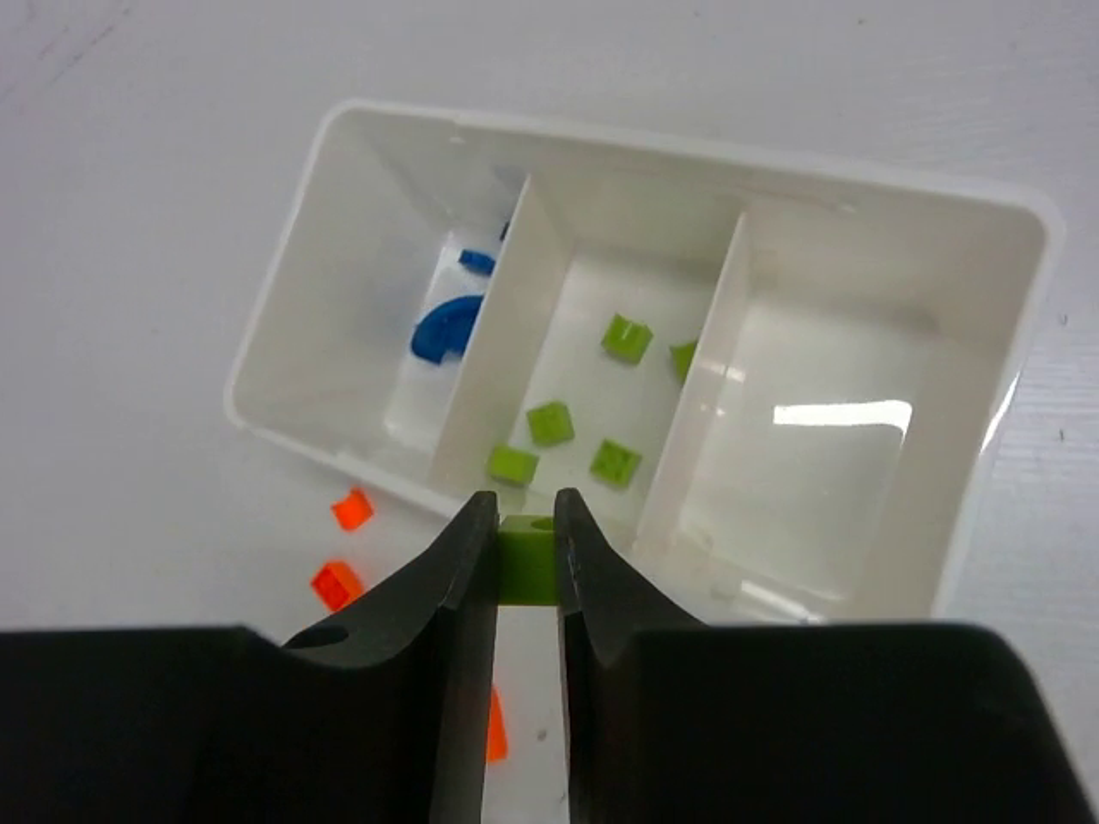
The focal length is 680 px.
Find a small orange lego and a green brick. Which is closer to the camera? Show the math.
Small orange lego: at (337, 584), depth ≈ 33.5 cm
Green brick: at (552, 421), depth ≈ 30.3 cm
Depths: 30.3 < 33.5
Answer: green brick
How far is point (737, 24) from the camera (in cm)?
32.1
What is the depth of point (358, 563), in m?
0.347
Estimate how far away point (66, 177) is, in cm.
48.4
